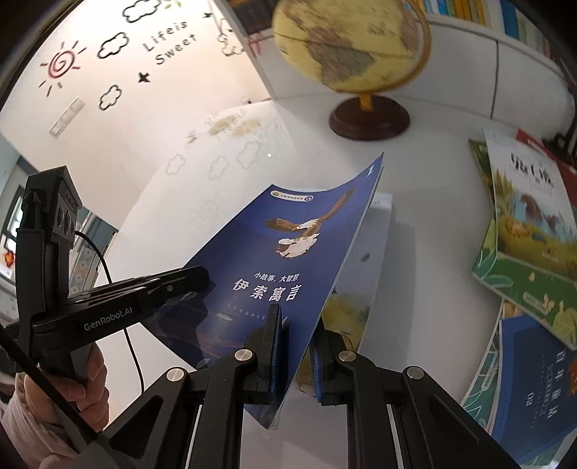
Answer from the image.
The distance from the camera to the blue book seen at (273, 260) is 19 cm.
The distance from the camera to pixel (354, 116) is 30 cm.
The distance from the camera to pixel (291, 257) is 18 cm.
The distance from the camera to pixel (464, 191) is 20 cm.
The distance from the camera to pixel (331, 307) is 20 cm.
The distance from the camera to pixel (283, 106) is 42 cm.
